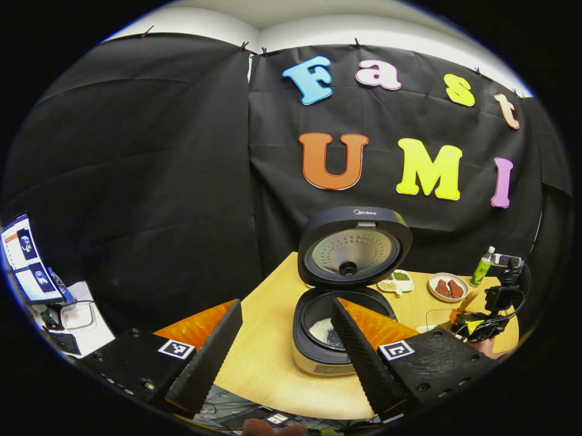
how far away is point (x=383, y=313) from the camera in this shot
0.328m
Camera distance of the rice cooker at (x=321, y=309)?
0.397m
What is the depth value of point (x=333, y=234)?
0.308m
